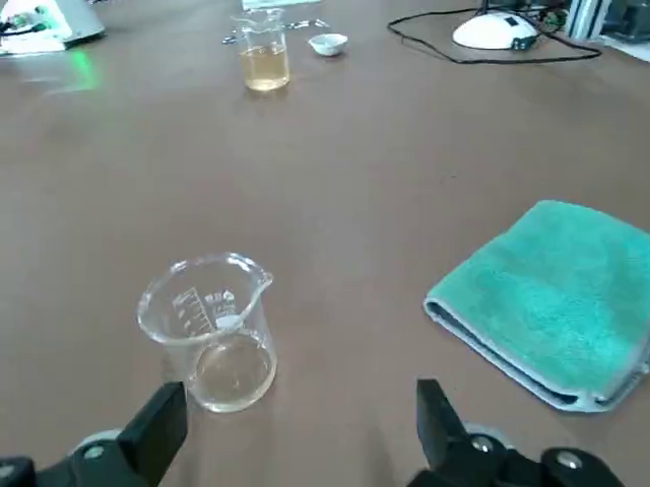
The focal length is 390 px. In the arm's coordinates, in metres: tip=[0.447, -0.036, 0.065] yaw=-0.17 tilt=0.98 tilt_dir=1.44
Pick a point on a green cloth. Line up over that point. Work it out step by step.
Green cloth: pixel (554, 293)
Spot straight below the gripper: (319, 453)
Offset right in the picture ≈ 0.150 m
Offset up in the picture ≈ 0.085 m
Picture right, in the arm's axes = (cos(yaw), sin(yaw)) = (cos(-0.17), sin(-0.17)) = (0.986, -0.169)
Picture up, in the arm's axes = (-sin(yaw), cos(yaw)) = (0.169, 0.986)
Move = offset right * picture right + offset up * picture up = 0.150 * (0.986, -0.169) + 0.085 * (0.169, 0.986) = (0.162, 0.058) m
New position = tip + move = (0.447, -0.036) + (0.162, 0.058) = (0.609, 0.022) m
Length of the move = sqrt(0.162^2 + 0.058^2) = 0.172 m
Lined up to begin with (within 0.02 m)? 0.172 >= 0.02, so no
